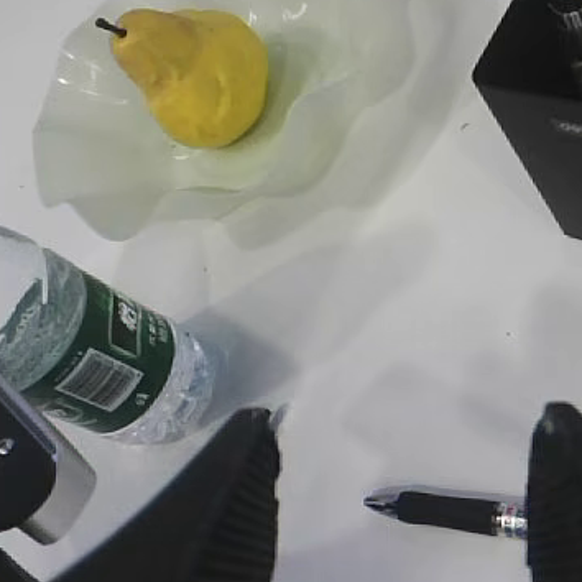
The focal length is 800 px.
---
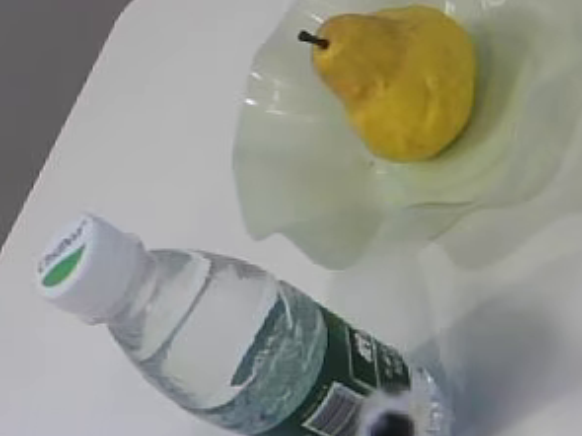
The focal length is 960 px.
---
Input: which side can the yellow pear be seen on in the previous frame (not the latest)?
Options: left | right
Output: left
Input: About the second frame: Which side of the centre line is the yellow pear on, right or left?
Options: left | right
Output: right
